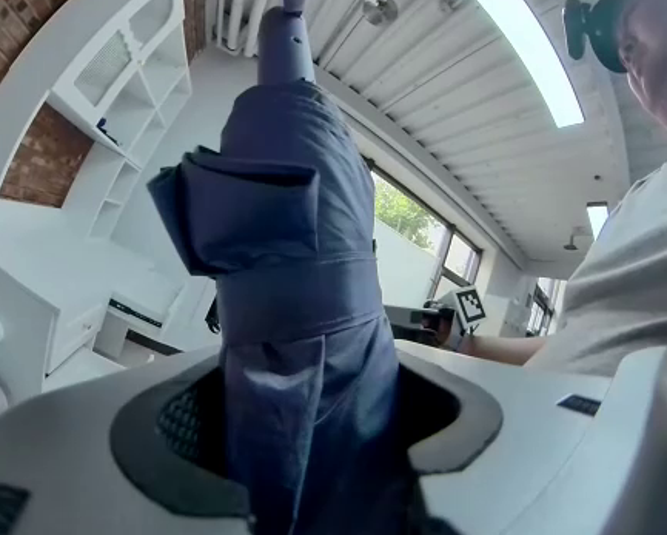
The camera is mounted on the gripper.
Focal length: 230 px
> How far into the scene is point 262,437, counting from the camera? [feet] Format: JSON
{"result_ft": 0.2}
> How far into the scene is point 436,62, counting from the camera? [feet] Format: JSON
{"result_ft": 4.3}
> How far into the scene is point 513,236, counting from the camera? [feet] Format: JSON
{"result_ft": 11.0}
